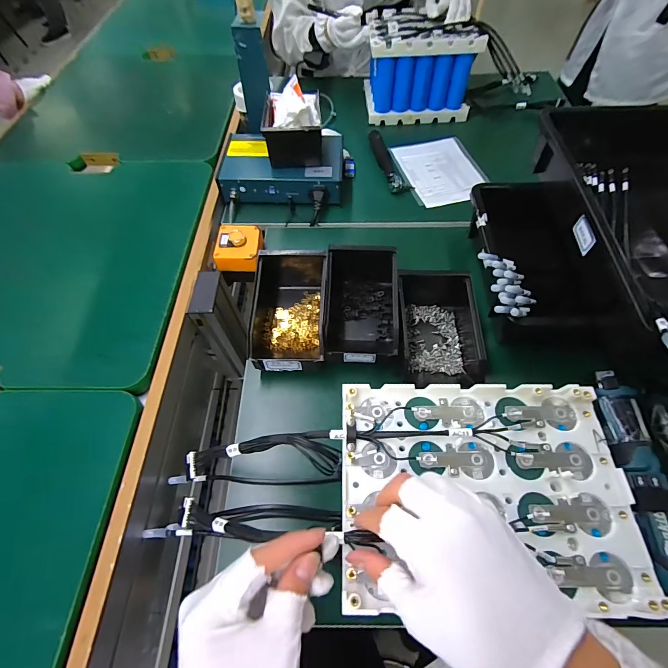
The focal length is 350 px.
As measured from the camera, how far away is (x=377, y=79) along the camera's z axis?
80.5 centimetres

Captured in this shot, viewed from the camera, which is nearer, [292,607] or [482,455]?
[292,607]

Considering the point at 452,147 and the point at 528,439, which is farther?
the point at 452,147

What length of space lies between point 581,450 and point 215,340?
0.520 m

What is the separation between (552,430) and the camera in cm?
31.7

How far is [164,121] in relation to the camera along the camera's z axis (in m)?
1.507

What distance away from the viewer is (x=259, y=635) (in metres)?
0.202

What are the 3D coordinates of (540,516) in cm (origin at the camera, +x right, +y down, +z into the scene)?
(16.6, 14.6, 27.6)

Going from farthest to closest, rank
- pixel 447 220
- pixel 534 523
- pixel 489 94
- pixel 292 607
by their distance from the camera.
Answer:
pixel 489 94, pixel 447 220, pixel 534 523, pixel 292 607

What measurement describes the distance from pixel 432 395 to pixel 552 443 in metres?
0.110

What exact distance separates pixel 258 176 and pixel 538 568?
687mm

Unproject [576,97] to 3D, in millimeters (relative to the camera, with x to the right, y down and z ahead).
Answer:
(863, -839, 1275)

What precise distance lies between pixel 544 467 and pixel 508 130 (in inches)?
34.16

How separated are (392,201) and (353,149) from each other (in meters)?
0.179

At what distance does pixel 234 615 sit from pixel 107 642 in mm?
260

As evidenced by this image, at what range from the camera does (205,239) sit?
614 mm

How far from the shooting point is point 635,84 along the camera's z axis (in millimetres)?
1152

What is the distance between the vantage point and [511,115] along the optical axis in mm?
870

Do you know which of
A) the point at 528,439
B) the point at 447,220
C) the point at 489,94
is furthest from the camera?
the point at 489,94

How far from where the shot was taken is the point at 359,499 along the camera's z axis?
291mm

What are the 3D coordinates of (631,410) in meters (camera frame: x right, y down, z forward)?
(0.369, 0.096, 0.432)

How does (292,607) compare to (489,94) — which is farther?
(489,94)

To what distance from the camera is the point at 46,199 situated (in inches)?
26.85
